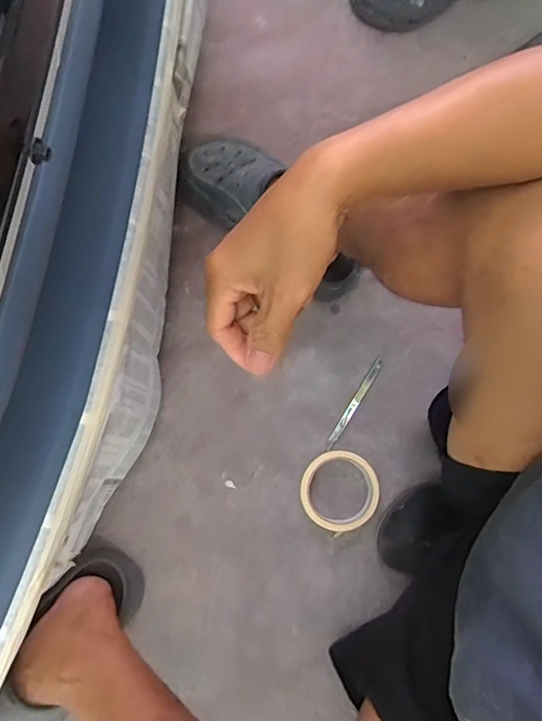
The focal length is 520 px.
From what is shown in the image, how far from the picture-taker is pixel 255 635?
636 mm

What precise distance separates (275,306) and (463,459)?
27.1cm

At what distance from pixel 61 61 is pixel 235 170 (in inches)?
14.56

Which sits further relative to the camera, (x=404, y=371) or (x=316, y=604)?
(x=404, y=371)

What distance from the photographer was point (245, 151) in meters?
0.691

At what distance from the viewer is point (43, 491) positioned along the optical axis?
0.412 m

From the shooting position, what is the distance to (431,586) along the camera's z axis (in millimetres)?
518

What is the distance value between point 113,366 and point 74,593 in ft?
0.899

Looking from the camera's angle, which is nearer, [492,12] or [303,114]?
[303,114]

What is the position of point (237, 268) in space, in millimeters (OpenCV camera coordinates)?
(-21, -59, 331)

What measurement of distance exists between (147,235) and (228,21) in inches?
18.33

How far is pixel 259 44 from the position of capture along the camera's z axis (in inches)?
31.00

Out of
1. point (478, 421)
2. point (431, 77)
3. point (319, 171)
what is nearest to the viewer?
point (319, 171)

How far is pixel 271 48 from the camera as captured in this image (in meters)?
0.786

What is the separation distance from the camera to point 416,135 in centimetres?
31.1

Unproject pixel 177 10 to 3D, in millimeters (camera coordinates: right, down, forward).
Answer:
(-103, -386, 572)

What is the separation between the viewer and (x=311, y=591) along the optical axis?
24.98 inches

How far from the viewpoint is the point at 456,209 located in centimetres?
38.4

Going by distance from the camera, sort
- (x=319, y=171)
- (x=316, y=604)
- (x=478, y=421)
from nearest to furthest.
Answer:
(x=319, y=171) < (x=478, y=421) < (x=316, y=604)

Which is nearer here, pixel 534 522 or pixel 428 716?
pixel 534 522

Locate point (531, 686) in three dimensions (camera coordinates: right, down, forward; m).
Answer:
(0.150, 0.188, 0.298)

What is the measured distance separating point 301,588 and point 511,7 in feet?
3.296

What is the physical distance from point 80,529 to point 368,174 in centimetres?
47.8
